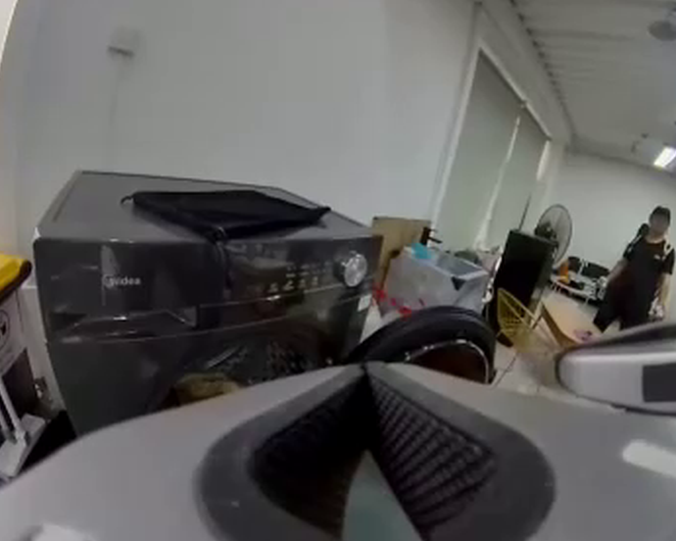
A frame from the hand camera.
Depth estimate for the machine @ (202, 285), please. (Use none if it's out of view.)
37.9 centimetres
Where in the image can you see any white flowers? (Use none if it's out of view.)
none
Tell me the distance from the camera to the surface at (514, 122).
277.5 centimetres
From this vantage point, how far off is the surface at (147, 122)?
78.0 centimetres
